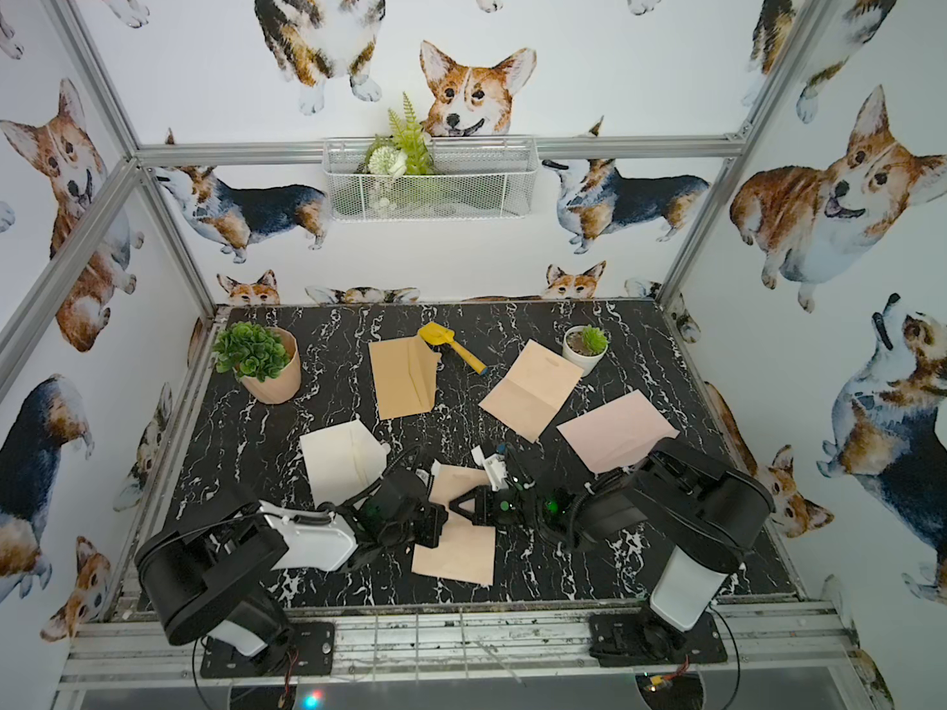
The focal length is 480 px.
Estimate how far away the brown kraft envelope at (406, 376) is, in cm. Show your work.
Edges: (374, 381), (439, 372)
True size ≈ 14.8 cm
Size in the image = √((439 - 374)² + (381 - 372)²) = 66 px
Depth = focal length · true size / size in the image = 480 · 14.8 / 66 = 107.6 cm
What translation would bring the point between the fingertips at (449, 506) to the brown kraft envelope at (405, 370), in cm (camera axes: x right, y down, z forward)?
-8.8, -24.5, 20.5
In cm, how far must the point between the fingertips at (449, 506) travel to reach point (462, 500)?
3.7
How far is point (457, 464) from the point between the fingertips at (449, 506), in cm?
9.0
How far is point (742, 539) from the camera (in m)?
0.48
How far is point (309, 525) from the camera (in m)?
0.54
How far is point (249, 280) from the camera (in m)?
1.21
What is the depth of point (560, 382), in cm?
106.5
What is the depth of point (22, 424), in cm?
65.8
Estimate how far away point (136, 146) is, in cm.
92.2
